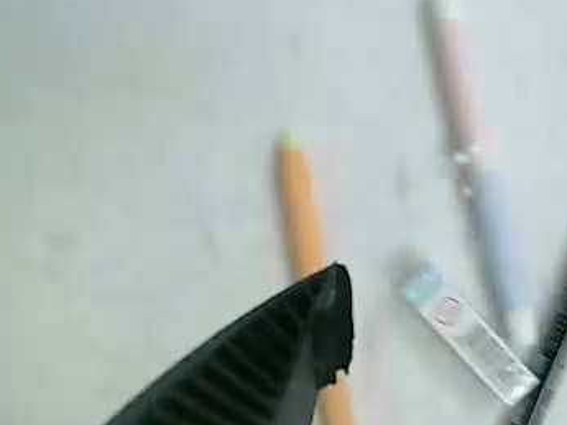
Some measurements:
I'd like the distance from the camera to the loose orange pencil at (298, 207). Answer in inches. 11.0 inches
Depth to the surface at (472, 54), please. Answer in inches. 11.0 inches
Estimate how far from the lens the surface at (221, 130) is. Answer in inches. 11.3 inches
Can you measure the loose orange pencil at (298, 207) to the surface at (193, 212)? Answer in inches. 1.6 inches
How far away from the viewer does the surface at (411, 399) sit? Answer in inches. 11.0 inches
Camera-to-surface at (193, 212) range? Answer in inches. 11.4 inches
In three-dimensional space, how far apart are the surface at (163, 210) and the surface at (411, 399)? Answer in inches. 4.7 inches
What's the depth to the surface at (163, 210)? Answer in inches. 11.4 inches
